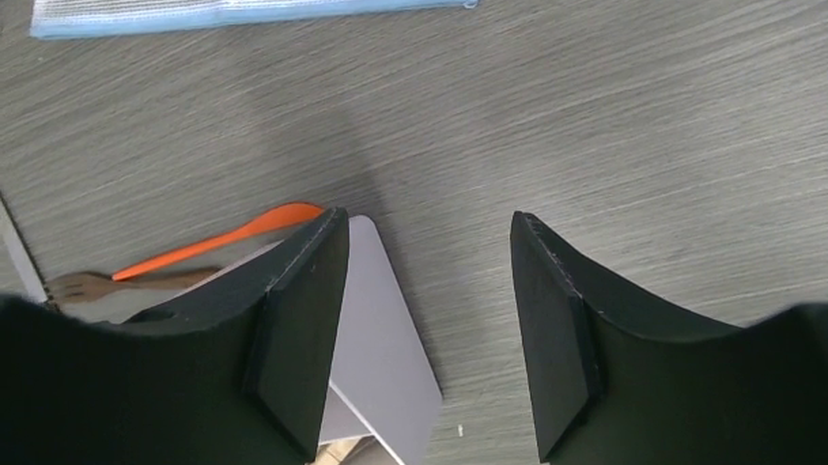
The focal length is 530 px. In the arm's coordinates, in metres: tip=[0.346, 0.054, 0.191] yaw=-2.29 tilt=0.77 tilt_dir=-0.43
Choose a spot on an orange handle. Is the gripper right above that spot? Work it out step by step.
Orange handle: pixel (286, 216)
Where the gripper would land: (512, 145)
Offset right in the picture ≈ -0.152 m
Offset up in the picture ≈ -0.054 m
Picture right, in the arm's axes = (cos(yaw), sin(yaw)) = (cos(-2.29), sin(-2.29)) = (-0.659, -0.752)
Picture up, in the arm's axes = (-sin(yaw), cos(yaw)) = (0.752, -0.659)
Move = offset right · picture right + offset up · picture up = -0.152 · (-0.659, -0.752) + (-0.054) · (0.752, -0.659) = (0.060, 0.150) m
New position = tip + move = (0.346, 0.054) + (0.060, 0.150) = (0.406, 0.204) m
Length of the move = √(0.060² + 0.150²) = 0.162 m
Lined up (within 0.02 m)? 0.162 ≥ 0.02, so no
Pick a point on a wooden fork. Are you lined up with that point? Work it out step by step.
Wooden fork: pixel (79, 286)
Where the gripper would land: (512, 145)
Offset right in the picture ≈ -0.341 m
Offset up in the picture ≈ -0.126 m
Picture right, in the arm's axes = (cos(yaw), sin(yaw)) = (cos(-2.29), sin(-2.29)) = (-0.659, -0.752)
Picture up, in the arm's axes = (-sin(yaw), cos(yaw)) = (0.752, -0.659)
Move = offset right · picture right + offset up · picture up = -0.341 · (-0.659, -0.752) + (-0.126) · (0.752, -0.659) = (0.130, 0.339) m
New position = tip + move = (0.346, 0.054) + (0.130, 0.339) = (0.476, 0.393) m
Length of the move = √(0.130² + 0.339²) = 0.363 m
Lined up (within 0.02 m)? 0.363 ≥ 0.02, so no
